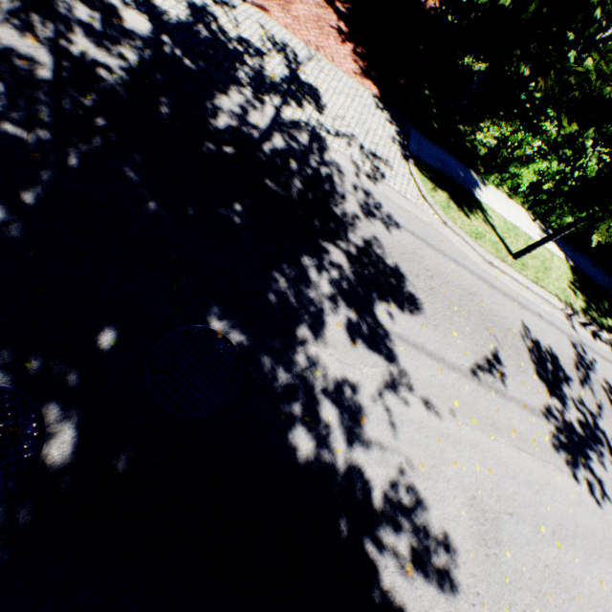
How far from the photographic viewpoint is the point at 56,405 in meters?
3.23

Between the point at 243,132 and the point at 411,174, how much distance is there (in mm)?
4344

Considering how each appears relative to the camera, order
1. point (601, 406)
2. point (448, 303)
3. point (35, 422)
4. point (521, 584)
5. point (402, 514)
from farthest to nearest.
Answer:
point (601, 406) > point (448, 303) > point (521, 584) > point (402, 514) > point (35, 422)

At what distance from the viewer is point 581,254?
1025 cm

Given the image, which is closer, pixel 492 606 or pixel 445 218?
pixel 492 606

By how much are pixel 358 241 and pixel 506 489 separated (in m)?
5.10

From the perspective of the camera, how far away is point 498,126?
10578 mm

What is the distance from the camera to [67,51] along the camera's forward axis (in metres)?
5.02

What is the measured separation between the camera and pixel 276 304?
4.79 metres

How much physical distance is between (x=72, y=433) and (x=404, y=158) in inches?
343

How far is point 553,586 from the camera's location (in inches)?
191

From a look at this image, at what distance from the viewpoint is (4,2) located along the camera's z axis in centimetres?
488

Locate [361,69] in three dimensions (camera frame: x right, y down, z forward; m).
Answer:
(1.64, -6.93, 8.96)

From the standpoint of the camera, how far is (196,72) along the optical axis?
6.09m

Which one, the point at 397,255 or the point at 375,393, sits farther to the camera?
the point at 397,255

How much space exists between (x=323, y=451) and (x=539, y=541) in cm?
421

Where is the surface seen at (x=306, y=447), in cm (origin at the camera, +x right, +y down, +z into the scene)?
(1, 190, 412)

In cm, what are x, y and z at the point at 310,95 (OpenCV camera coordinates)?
(10, -507, 735)

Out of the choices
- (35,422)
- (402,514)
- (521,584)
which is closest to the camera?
(35,422)

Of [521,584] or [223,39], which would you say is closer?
[521,584]

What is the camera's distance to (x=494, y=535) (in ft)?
15.7

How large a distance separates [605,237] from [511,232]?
2.36 metres

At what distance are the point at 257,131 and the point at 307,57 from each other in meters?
3.72
